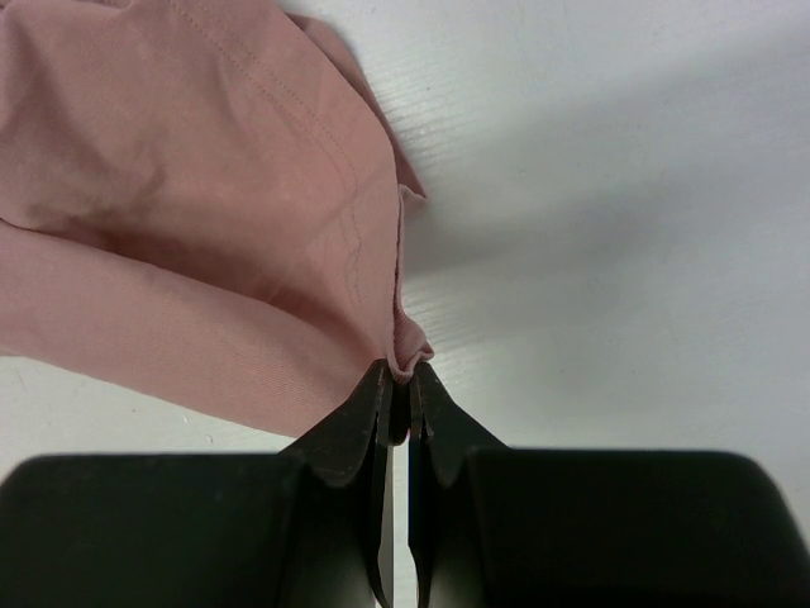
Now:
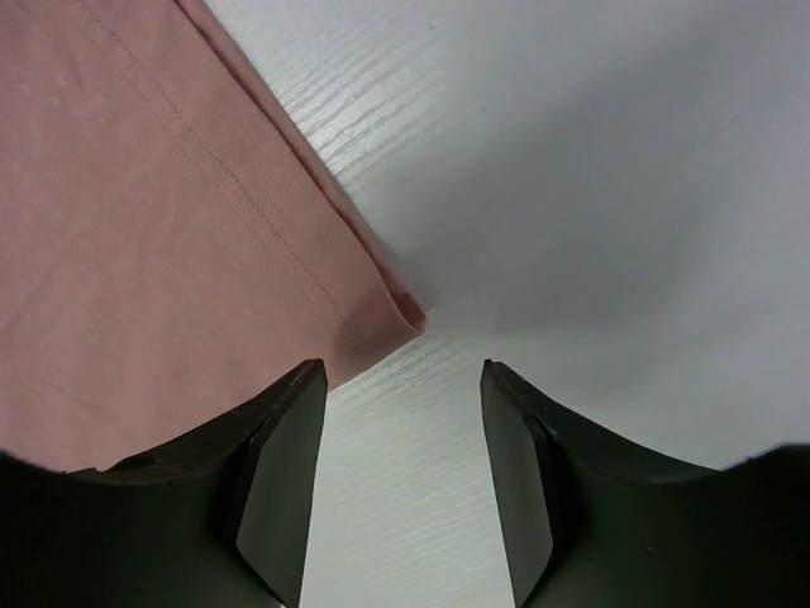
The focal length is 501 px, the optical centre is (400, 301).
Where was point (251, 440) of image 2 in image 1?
on the gripper
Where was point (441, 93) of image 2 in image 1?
[641, 83]
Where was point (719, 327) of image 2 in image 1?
[769, 316]
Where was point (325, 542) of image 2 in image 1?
hidden
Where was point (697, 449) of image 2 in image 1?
[722, 413]
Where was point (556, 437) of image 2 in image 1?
on the gripper
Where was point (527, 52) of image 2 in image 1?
[709, 75]
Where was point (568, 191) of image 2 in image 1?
[701, 182]
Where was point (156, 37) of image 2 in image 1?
out of view
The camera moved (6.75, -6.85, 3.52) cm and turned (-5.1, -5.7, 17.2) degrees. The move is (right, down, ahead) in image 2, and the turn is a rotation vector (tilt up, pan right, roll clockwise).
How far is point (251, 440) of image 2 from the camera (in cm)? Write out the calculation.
Match in image 1: it moves with the camera, so can't triangulate
Depth by eye ≈ 8.6 cm
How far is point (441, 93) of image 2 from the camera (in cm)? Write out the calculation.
Match in image 1: (641, 83)
Lens distortion: small
Corrected for the turn = (641, 83) rotated by (5.1, 5.7, -17.2) degrees = (627, -62)
Shift in x = 627 - 441 = 186 px
Pixels from centre = 627 - 400 = 227 px
Depth = (focal length * move right - pixels from centre * move ahead) / shift = (501 * 6.75 - 227 * 3.52) / 186 = (3381.75 - 799.04) / 186 = 2582.71 / 186 = 13.9 cm
